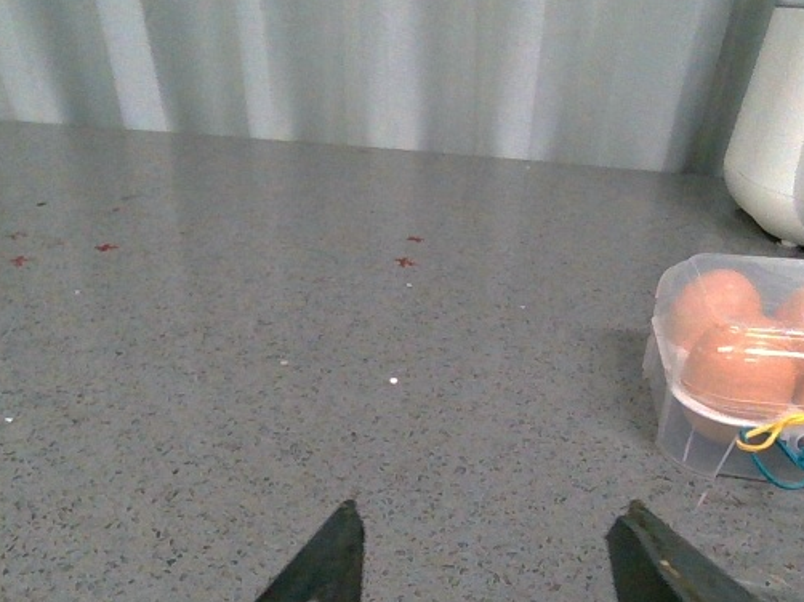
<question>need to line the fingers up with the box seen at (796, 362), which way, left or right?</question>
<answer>Right</answer>
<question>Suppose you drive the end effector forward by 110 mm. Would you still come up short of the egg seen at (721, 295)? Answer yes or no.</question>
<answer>Yes</answer>
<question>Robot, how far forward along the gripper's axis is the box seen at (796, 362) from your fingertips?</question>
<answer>146 mm</answer>
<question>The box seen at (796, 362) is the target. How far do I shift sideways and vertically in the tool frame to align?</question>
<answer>138 mm to the right; 47 mm down</answer>
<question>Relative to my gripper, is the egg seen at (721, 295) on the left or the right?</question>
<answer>Right</answer>
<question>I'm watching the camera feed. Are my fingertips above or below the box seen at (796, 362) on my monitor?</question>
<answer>Below</answer>
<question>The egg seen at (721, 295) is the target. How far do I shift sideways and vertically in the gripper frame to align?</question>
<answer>123 mm to the right; 37 mm down</answer>
